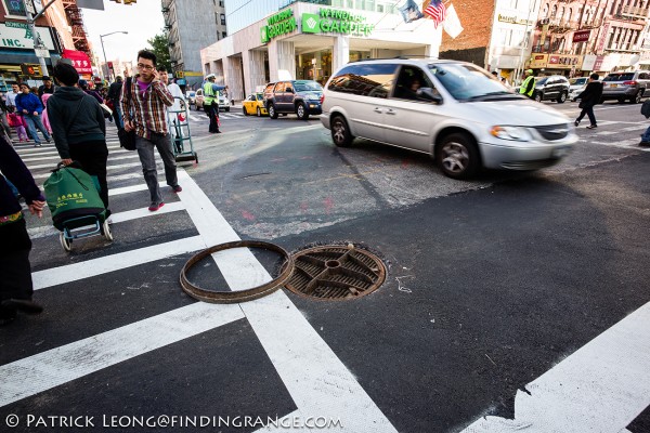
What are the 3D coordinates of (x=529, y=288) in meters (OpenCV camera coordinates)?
(1.85, 0.65, 3.03)

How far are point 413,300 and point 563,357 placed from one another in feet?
3.58

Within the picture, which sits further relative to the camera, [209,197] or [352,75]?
[352,75]

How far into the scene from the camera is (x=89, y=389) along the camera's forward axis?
2.12 metres

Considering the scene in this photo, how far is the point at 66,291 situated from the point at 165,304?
1081 mm

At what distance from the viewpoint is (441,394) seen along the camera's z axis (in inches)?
79.3

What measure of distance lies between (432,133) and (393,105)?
113cm

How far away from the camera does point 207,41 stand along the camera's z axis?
6297 centimetres

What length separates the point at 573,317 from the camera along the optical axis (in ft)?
8.67

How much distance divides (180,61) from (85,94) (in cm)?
7268

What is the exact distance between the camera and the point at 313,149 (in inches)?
361

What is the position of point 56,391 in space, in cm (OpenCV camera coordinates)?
(-169, 110, 211)

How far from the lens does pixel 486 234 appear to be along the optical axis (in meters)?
4.11

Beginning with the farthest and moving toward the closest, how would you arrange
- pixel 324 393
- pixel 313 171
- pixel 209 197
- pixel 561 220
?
pixel 313 171 → pixel 209 197 → pixel 561 220 → pixel 324 393

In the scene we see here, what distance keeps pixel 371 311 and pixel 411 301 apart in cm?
39

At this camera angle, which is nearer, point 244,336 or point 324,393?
point 324,393

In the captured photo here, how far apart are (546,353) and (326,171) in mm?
5270

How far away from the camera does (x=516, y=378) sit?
212 centimetres

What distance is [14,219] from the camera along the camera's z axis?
2670 millimetres

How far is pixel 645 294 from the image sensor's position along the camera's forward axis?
2.91m

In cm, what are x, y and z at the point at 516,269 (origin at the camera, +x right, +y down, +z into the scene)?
(192, 53, 335)

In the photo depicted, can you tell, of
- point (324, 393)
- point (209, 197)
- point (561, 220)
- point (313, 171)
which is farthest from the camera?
point (313, 171)

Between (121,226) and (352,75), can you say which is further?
(352,75)
